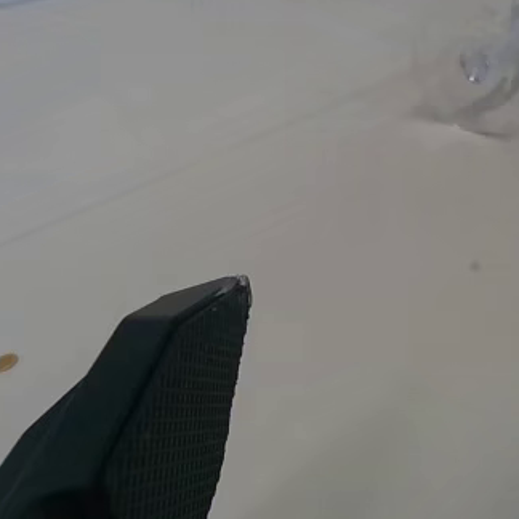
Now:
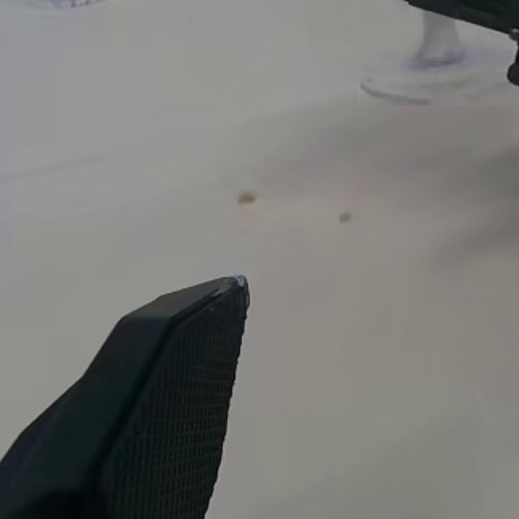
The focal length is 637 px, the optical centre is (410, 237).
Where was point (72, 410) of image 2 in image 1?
on the gripper
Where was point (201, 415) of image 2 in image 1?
on the gripper
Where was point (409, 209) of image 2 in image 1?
hidden
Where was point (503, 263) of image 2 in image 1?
[368, 367]
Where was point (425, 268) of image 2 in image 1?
[270, 399]
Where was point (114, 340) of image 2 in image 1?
on the gripper
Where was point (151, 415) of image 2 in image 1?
on the gripper
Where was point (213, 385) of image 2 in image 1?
on the gripper
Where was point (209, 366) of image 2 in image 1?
on the gripper
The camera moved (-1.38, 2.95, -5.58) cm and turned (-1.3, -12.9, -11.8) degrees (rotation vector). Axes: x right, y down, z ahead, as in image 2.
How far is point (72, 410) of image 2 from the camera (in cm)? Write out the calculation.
Match in image 1: it moves with the camera, so can't triangulate
Estimated depth ≈ 6.3 cm
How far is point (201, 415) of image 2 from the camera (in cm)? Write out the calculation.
Match in image 1: it moves with the camera, so can't triangulate
Estimated depth ≈ 8.1 cm
